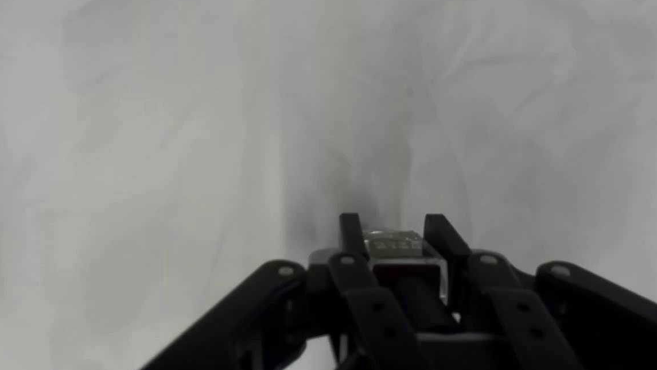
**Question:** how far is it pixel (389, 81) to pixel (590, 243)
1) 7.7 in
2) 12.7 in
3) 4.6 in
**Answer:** 3)

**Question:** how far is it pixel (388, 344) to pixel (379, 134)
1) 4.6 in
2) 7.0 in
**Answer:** 1)

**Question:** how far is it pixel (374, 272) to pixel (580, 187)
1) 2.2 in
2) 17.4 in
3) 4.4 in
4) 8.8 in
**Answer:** 3)

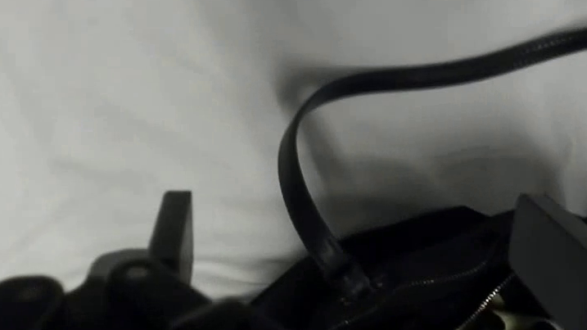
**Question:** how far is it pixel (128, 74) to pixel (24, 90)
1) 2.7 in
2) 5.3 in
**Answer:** 1)

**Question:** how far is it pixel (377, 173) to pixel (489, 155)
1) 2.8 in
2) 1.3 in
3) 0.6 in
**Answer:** 1)

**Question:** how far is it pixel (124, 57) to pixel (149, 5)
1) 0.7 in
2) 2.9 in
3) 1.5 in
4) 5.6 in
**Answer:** 3)

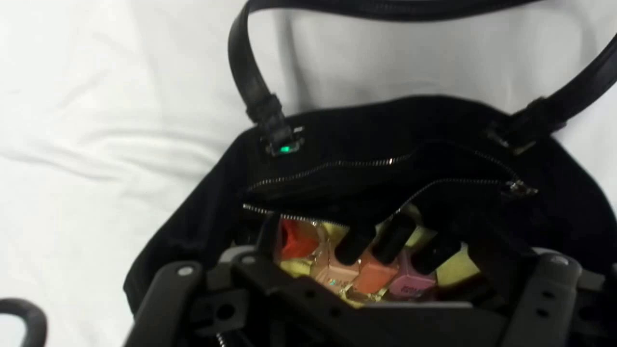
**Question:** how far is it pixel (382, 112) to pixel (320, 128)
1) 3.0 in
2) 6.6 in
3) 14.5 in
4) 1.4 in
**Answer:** 4)

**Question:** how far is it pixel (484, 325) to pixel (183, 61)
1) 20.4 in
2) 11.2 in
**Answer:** 2)

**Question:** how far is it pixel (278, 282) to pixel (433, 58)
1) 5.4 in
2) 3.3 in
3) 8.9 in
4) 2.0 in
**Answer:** 3)

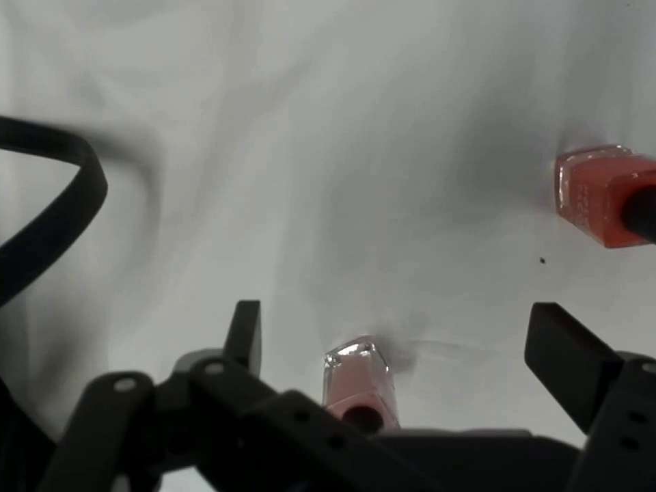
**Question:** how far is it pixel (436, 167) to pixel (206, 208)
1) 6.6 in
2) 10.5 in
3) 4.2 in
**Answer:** 3)

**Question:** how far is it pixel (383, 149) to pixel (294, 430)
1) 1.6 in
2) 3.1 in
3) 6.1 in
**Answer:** 3)

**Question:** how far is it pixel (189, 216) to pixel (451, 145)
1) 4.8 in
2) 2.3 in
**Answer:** 1)

